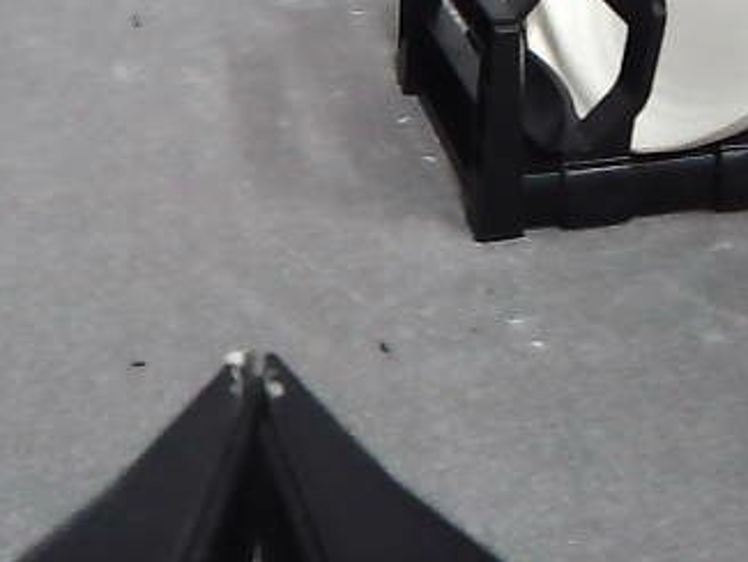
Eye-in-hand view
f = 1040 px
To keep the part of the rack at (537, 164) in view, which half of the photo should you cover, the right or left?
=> left
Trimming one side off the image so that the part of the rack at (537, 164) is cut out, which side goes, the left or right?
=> right
